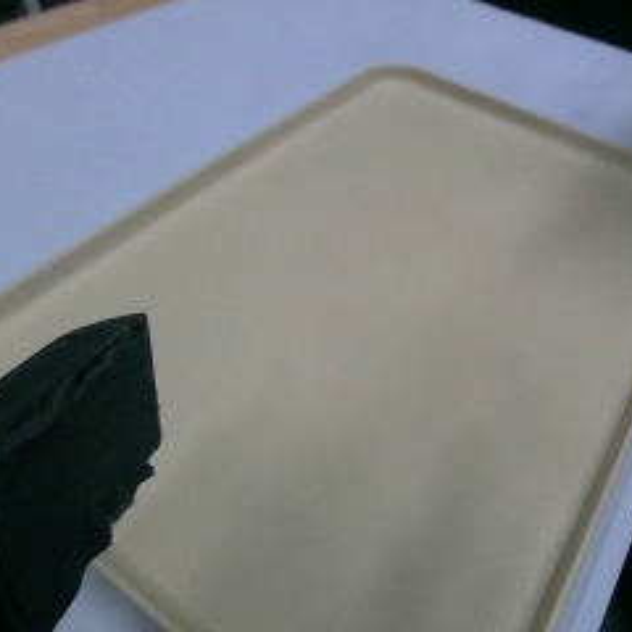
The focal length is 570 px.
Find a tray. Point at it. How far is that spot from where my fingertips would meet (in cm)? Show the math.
Where the fingertips would meet: at (431, 348), depth: about 11.2 cm
Tray: at (409, 280), depth: about 30.0 cm
Forward = object depth - fingertip depth = 30.0 - 11.2 = 18.8 cm
Right of the fingertips: about 0.7 cm
Down from the fingertips: about -2.5 cm
Straight-line distance = sqrt(forward^2 + right^2 + down^2) = sqrt(18.8^2 + 0.7^2 + (-2.5)^2) = 19.0 cm
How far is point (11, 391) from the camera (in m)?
0.07
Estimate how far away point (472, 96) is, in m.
0.42
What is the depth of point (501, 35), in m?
0.52
